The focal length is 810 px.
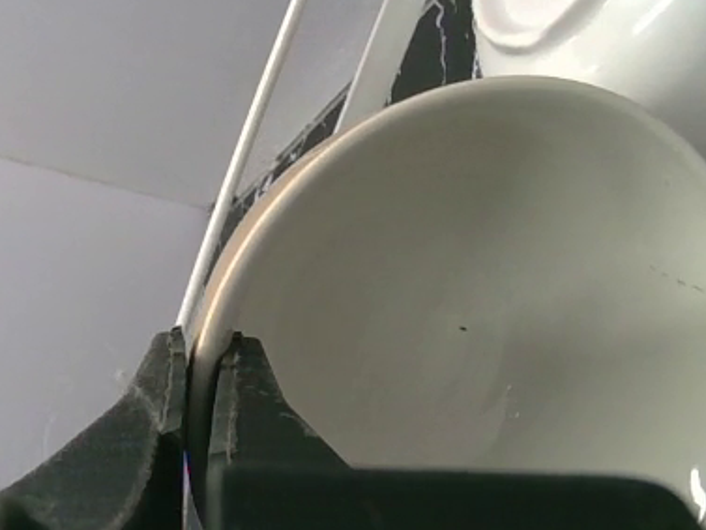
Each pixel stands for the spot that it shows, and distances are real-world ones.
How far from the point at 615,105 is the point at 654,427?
6.7cm

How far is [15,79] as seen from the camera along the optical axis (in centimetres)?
58.6

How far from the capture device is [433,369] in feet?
0.571

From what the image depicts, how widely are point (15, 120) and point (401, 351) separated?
0.558 metres

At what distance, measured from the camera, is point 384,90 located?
0.285m

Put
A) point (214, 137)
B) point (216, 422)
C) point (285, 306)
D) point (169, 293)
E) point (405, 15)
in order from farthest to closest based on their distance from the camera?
point (169, 293)
point (214, 137)
point (405, 15)
point (285, 306)
point (216, 422)

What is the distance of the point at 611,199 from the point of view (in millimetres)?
160

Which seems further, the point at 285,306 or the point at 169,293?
the point at 169,293

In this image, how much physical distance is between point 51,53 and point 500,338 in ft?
1.607

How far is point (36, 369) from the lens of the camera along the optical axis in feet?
2.048

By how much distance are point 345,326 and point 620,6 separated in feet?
0.356

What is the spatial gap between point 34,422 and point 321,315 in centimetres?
52.3

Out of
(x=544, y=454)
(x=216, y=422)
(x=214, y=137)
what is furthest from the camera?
(x=214, y=137)

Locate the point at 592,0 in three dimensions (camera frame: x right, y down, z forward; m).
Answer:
(0.059, -0.066, 0.210)

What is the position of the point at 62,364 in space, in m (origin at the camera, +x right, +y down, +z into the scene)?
(-0.236, 0.081, 0.637)

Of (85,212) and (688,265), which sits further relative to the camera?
(85,212)

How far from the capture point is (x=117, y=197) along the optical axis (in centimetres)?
71.5

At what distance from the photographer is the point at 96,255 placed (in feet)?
2.245

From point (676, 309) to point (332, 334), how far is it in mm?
67

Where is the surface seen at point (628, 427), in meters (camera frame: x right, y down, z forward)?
(0.055, 0.033, 0.173)

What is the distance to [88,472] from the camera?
0.081 metres

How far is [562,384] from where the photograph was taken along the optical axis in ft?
0.579

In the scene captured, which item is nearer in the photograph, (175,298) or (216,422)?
(216,422)
